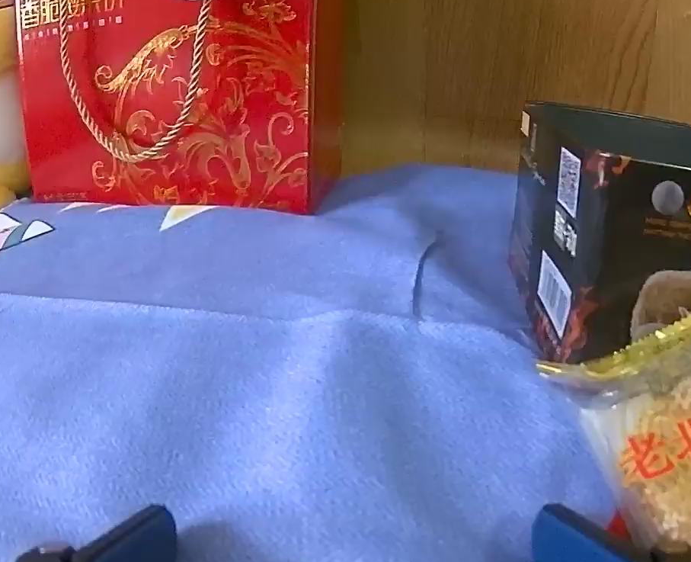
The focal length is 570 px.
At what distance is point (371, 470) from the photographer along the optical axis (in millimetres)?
157

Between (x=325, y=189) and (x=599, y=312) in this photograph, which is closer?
(x=599, y=312)

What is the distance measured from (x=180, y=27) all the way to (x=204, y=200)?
11.2cm

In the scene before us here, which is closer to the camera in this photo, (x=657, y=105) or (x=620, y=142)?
(x=620, y=142)

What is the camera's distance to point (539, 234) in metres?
0.224

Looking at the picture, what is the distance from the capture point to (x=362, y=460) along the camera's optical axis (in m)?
0.160

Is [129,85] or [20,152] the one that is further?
[20,152]

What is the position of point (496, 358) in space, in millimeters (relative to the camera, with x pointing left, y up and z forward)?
(-56, -28, 203)

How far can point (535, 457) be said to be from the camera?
0.161 metres

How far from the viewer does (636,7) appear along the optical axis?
0.365 metres

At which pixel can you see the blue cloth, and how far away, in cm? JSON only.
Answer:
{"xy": [273, 391], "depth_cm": 19.0}

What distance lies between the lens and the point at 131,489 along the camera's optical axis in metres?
0.153

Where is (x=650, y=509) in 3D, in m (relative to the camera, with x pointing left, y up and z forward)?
(-0.074, -0.052, 0.114)

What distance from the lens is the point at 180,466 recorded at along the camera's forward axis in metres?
0.162

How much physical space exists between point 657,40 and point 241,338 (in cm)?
39.3

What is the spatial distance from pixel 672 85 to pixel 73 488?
47.9 cm

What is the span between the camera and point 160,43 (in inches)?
12.13

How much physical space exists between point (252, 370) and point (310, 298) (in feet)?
0.167
